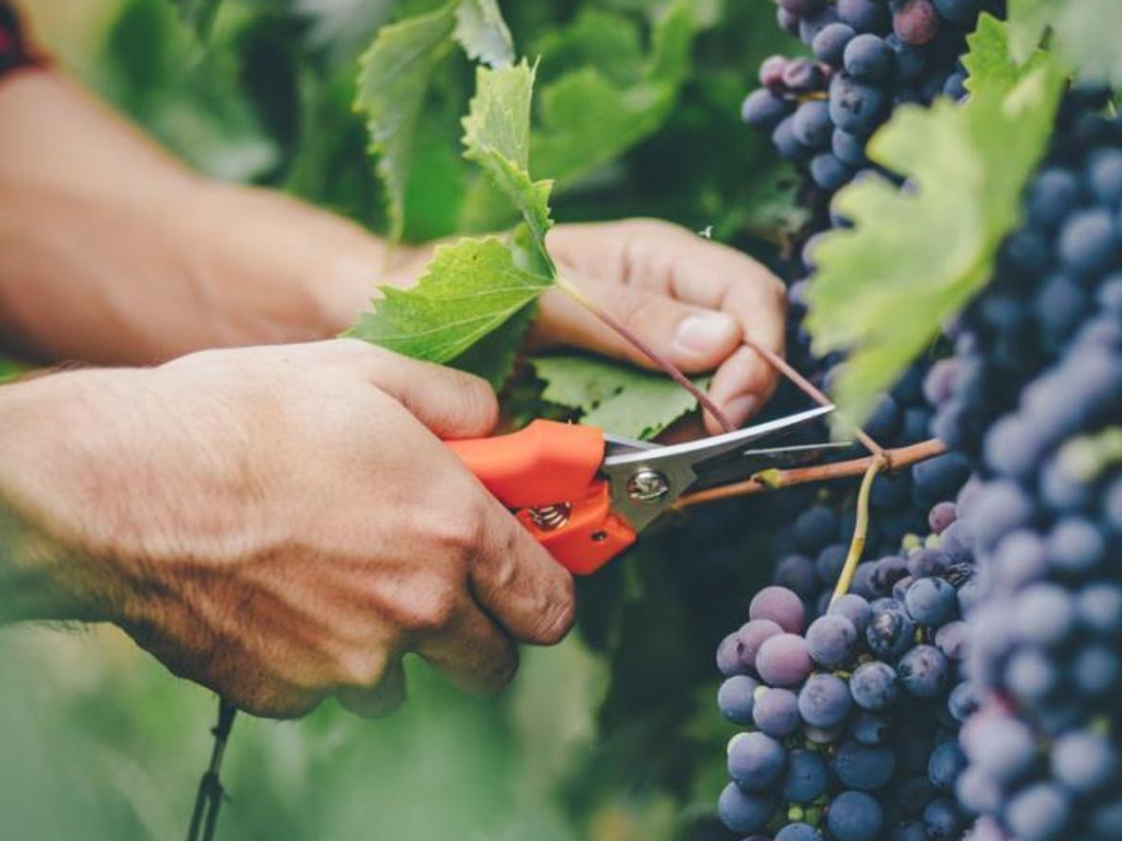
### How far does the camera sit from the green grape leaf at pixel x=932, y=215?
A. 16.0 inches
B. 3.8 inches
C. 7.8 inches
A

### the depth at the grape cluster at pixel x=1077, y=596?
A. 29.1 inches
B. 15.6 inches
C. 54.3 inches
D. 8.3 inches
B

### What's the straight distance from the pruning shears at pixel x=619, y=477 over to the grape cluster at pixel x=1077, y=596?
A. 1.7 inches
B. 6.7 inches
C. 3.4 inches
B

